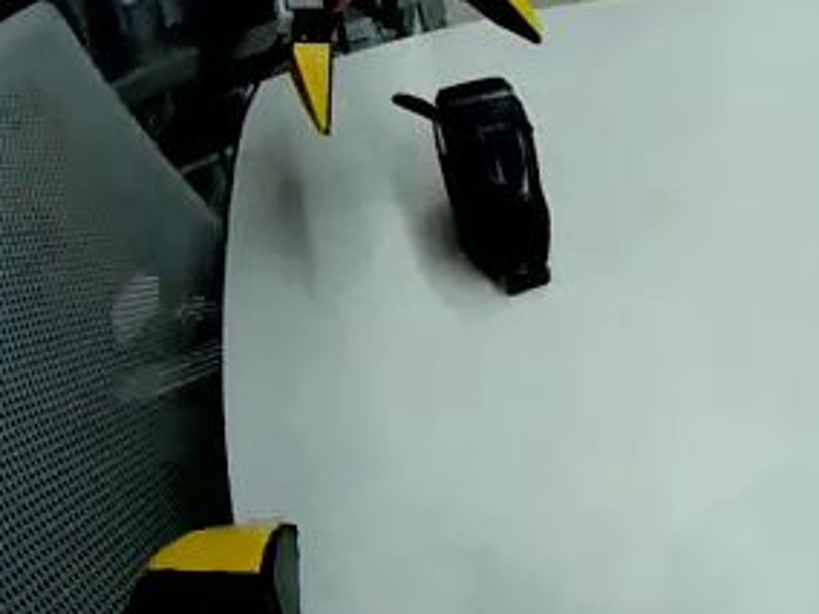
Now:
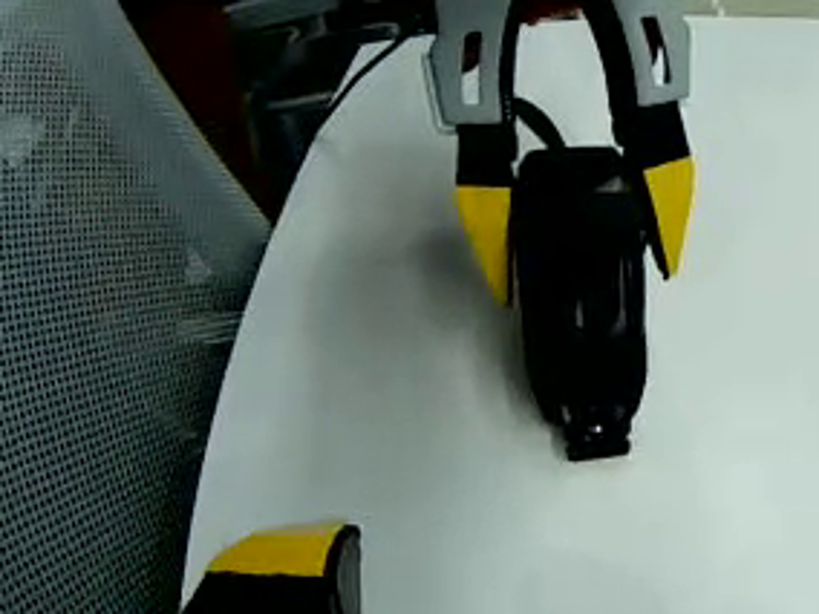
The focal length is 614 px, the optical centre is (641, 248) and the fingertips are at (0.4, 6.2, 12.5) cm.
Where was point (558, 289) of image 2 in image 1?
[477, 154]
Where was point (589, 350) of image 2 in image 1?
[508, 211]
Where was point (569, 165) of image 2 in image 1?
[465, 89]
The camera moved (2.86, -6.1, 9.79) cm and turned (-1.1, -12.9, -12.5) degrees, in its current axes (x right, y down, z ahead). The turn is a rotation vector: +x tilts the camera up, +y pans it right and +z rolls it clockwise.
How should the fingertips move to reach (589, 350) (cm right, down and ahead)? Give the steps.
Match in image 1: (508, 211)
Lens distortion: small
Corrected for the turn = (508, 211) rotated by (1.1, 12.9, 12.5) degrees = (659, 188)
Parallax in y = 188 − 350 = -162 px
Pixels from centre = 188 − 248 = -60 px
Depth = (focal length × move down − pixels from centre × move ahead) / parallax = (614 × (-6.1) − (-60) × 9.79) / (-162) = (-3745.4 − (-587.4)) / (-162) = -3158 / (-162) = 19.5 cm
Right of the camera = (x − centre x) × depth / focal length = (589 − 641) × 19.5 / 614 = -1.7 cm
Down from the camera = (y − centre y) × depth / focal length = (350 − 248) × 19.5 / 614 = 3.2 cm
Offset = (right, down, depth) − fingertips = (-1.7, 3.2, 19.5) − (0.4, 6.2, 12.5) = (-2.1, -3.0, 7.0) cm
Between the fingers? no
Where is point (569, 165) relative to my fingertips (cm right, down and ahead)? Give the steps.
Match in image 1: (465, 89)
Lens distortion: too large to triangulate
Estimated depth ≈ 21.1 cm
Right of the camera = (x − centre x) × depth / focal length = (569 − 641) × 21.1 / 614 = -2.5 cm
Down from the camera = (y − centre y) × depth / focal length = (165 − 248) × 21.1 / 614 = -2.9 cm
Offset = (right, down, depth) − fingertips = (-2.5, -2.9, 21.1) − (0.4, 6.2, 12.5) = (-2.9, -9.1, 8.6) cm
Between the fingers? no
